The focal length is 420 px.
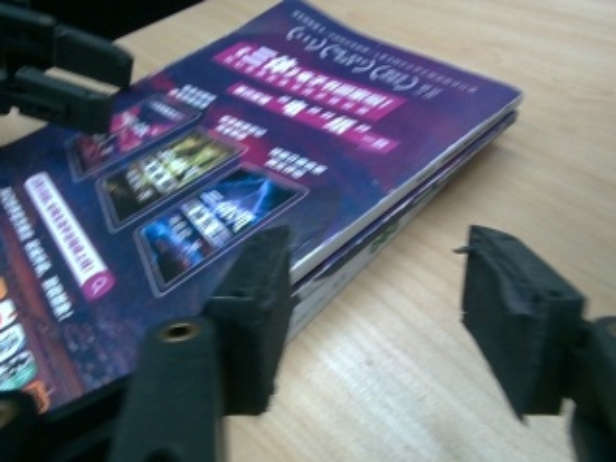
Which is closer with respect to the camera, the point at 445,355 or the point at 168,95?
the point at 445,355

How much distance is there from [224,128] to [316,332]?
11.5 centimetres

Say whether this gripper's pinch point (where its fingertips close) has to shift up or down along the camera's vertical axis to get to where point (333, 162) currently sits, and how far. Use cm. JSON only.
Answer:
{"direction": "up", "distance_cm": 3.7}

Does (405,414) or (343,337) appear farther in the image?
(343,337)

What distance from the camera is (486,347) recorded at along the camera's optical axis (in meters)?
0.08

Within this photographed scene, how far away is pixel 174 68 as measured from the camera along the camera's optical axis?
267 mm

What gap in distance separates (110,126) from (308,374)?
172 millimetres

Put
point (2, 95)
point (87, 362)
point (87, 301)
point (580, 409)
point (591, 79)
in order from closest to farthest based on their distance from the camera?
point (580, 409), point (87, 362), point (87, 301), point (2, 95), point (591, 79)

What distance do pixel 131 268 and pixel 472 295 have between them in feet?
0.42

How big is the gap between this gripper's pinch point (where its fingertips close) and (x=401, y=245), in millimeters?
76

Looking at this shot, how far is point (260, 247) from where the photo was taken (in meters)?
0.09

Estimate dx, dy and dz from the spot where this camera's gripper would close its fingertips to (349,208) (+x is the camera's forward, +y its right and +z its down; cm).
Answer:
(5.4, -0.2, -1.5)

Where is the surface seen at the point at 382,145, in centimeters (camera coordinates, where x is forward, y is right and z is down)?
(18.7, 3.4, -3.9)

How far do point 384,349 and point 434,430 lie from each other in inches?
1.28

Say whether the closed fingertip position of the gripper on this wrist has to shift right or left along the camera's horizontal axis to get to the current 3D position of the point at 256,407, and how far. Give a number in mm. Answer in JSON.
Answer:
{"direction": "left", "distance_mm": 27}

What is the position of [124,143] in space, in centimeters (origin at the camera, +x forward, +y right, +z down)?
(22.3, -9.4, -4.5)

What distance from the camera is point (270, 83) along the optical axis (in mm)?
237

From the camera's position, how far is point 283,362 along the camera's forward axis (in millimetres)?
161

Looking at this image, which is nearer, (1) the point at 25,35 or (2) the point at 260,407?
(2) the point at 260,407

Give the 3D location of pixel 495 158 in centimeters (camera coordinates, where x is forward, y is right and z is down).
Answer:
(20.8, 9.7, -3.7)

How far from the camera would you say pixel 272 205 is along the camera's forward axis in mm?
174

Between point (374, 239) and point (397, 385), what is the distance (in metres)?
0.06

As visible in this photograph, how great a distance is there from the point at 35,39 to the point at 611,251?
305 mm

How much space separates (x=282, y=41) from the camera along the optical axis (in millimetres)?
268

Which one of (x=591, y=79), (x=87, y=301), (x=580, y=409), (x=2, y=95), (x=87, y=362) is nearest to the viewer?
(x=580, y=409)

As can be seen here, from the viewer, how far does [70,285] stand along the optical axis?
0.545 ft

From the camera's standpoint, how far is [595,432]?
0.06m
